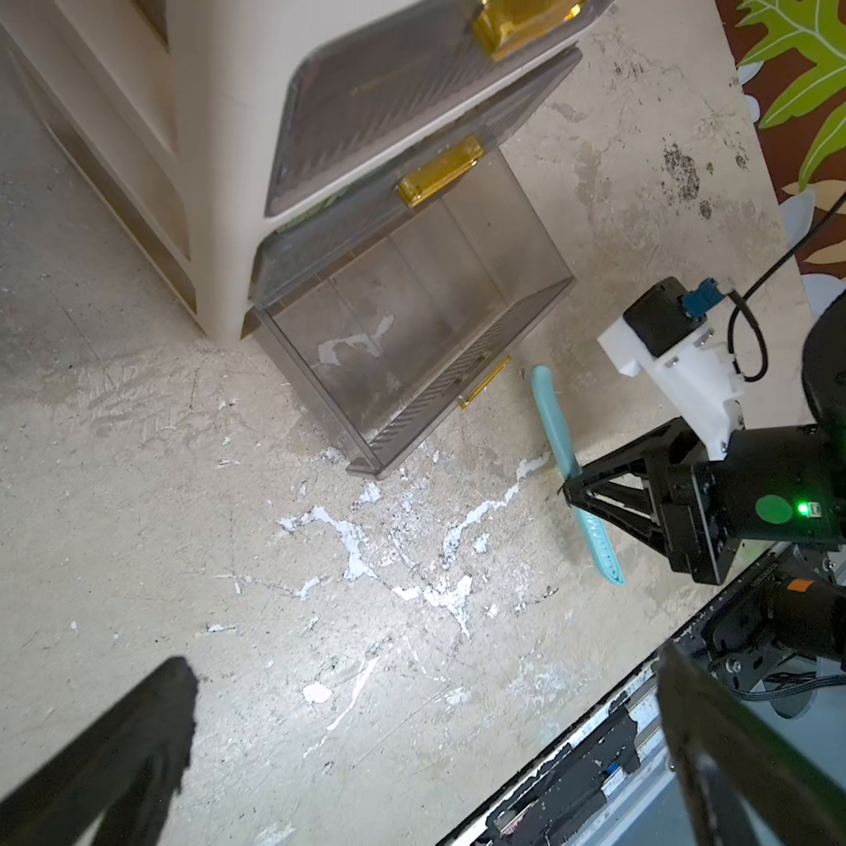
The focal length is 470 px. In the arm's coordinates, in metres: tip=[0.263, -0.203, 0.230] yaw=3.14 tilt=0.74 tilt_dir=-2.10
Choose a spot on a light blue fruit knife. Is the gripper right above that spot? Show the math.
Light blue fruit knife: at (553, 421)
Spot straight below the gripper: (284, 557)
Error right in the picture ≈ 0.182 m
Error up in the picture ≈ 0.084 m
Picture right, in the arm's axes = (cos(yaw), sin(yaw)) = (cos(3.14), sin(3.14)) = (-1.000, 0.002)
Picture up, in the arm's axes = (-sin(yaw), cos(yaw)) = (-0.002, -1.000)
Move = error right × picture right + error up × picture up = 0.182 × (-1.000, 0.002) + 0.084 × (-0.002, -1.000) = (-0.182, -0.084) m
New position = tip + move = (0.263, -0.203) + (-0.182, -0.084) = (0.081, -0.287) m
Length of the move = √((-0.182)² + (-0.084)²) = 0.200 m
Lined up (within 0.02 m)? 0.200 ≥ 0.02, so no
